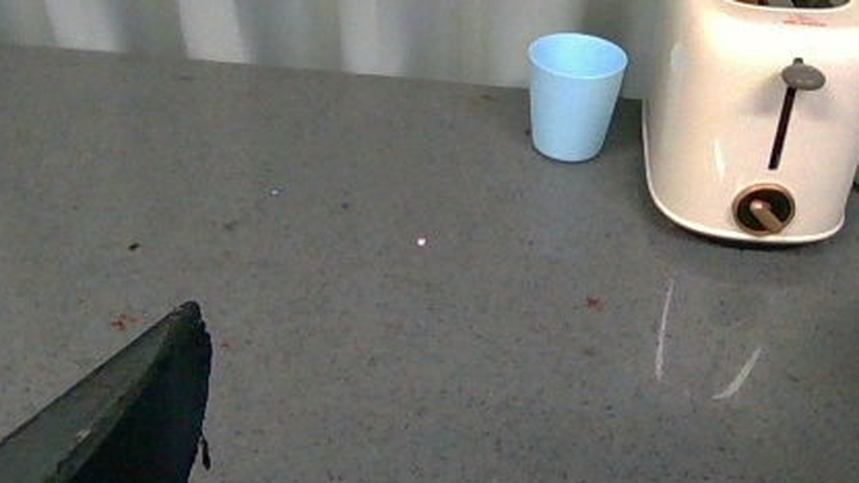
Give me the depth of the cream toaster near (765, 87). Answer in inches. Tell me briefly.
Answer: Looks like 19.5 inches.
Must the jaws be moved left so they line up with the cream toaster near (765, 87)? (Y/N)
Answer: N
